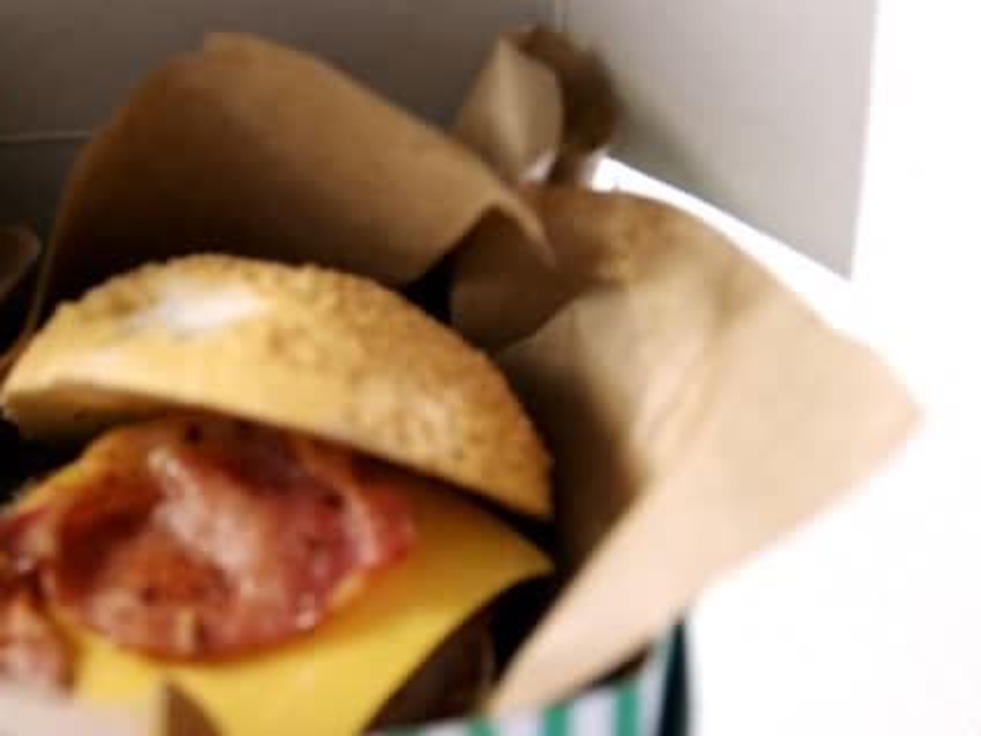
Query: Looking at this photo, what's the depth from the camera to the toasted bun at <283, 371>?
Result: Approximately 54.9 cm.
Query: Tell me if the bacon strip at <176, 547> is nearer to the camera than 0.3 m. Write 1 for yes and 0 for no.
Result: 0
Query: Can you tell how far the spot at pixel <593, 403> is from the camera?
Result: Approximately 60.1 cm.
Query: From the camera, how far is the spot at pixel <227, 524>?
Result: Approximately 55.8 cm.
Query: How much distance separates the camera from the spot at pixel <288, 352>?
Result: Approximately 55.6 cm.
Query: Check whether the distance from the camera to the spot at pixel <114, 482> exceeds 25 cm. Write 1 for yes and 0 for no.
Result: 1
